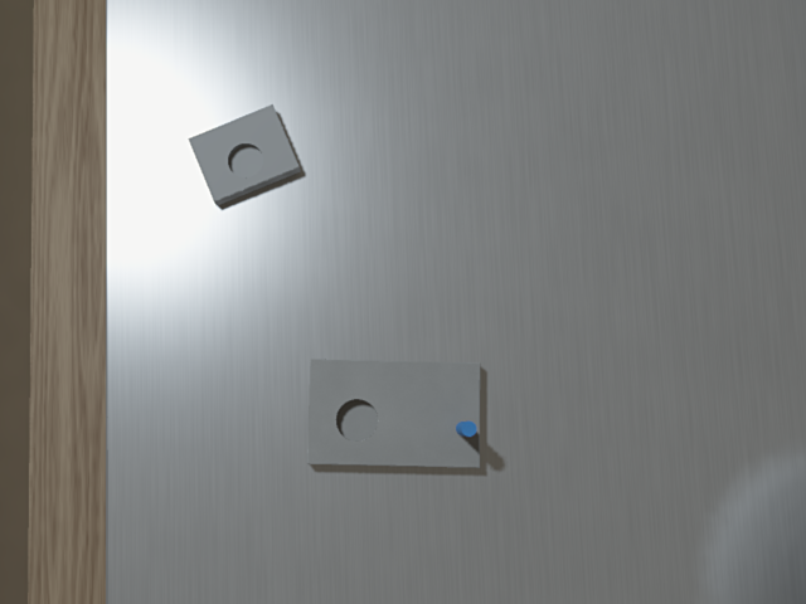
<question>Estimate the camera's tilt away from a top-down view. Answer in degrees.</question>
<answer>8</answer>
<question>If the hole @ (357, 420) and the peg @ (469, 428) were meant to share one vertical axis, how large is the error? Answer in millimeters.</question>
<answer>68</answer>
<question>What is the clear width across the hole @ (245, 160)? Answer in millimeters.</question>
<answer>23</answer>
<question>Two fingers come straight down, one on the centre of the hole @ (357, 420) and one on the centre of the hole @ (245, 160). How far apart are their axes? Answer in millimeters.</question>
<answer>186</answer>
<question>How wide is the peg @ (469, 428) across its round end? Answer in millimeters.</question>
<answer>9</answer>
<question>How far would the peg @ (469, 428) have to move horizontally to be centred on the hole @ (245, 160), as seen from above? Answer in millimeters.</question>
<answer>225</answer>
